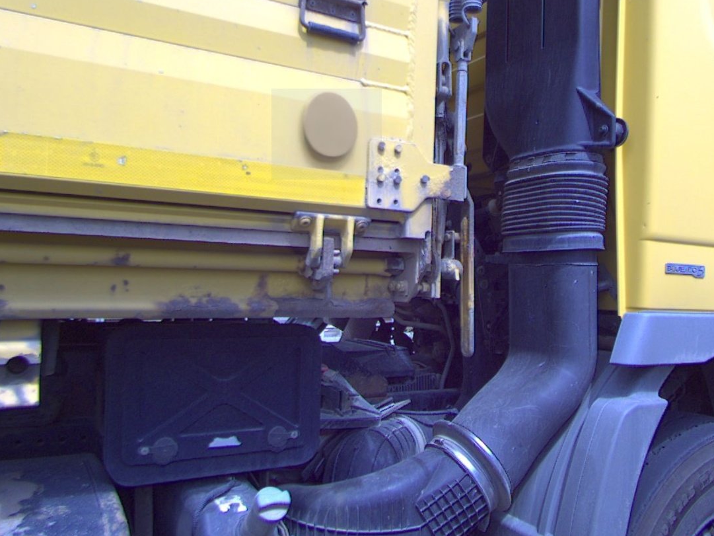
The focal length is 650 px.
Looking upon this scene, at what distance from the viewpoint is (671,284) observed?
167cm

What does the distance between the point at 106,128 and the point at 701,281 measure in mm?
1509

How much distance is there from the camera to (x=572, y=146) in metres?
1.59

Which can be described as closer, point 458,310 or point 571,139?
point 571,139

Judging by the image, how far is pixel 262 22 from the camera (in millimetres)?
1135

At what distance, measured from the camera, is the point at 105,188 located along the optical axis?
1.32 metres

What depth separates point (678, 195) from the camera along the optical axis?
1.47m

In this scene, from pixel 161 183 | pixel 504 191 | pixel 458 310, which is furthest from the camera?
pixel 458 310

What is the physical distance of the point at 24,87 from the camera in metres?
1.24

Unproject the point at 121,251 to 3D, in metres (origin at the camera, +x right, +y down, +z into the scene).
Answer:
(-0.37, -0.03, 1.04)

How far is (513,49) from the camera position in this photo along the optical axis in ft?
5.80

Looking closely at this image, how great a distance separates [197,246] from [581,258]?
0.99 meters

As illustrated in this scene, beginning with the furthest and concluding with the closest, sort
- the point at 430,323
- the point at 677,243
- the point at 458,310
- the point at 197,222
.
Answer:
the point at 430,323 → the point at 458,310 → the point at 677,243 → the point at 197,222

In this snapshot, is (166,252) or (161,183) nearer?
(166,252)

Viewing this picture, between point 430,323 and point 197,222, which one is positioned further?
point 430,323

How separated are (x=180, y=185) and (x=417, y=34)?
0.57 meters

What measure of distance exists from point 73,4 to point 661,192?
1.38 metres

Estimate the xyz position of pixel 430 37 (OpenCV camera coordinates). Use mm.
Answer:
(148, -436, 1274)

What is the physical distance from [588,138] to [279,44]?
31.5 inches

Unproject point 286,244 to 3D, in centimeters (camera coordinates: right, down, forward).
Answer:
(-13, -4, 122)

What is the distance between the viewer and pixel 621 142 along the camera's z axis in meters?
1.65

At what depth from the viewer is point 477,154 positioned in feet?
7.28

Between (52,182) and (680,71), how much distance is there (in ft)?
4.45
